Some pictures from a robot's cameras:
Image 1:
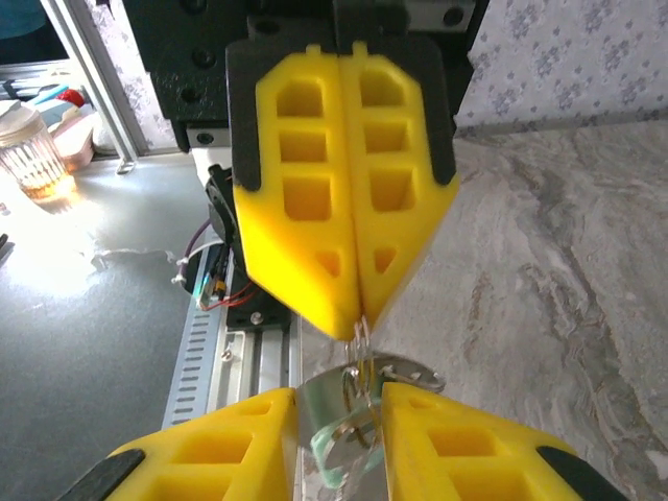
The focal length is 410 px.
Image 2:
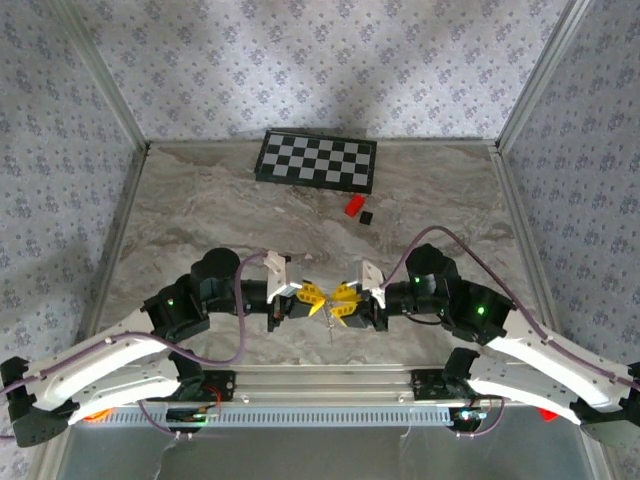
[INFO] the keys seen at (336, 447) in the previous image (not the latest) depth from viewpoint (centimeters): 10
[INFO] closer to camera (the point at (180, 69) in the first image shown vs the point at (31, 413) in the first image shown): point at (180, 69) in the first image shown
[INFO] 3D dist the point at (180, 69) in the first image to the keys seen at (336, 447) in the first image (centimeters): 11
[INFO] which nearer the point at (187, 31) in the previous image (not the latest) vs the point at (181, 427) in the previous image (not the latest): point at (181, 427) in the previous image (not the latest)
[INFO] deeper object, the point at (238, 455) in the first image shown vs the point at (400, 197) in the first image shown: point at (400, 197) in the first image shown
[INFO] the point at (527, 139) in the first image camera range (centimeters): 68
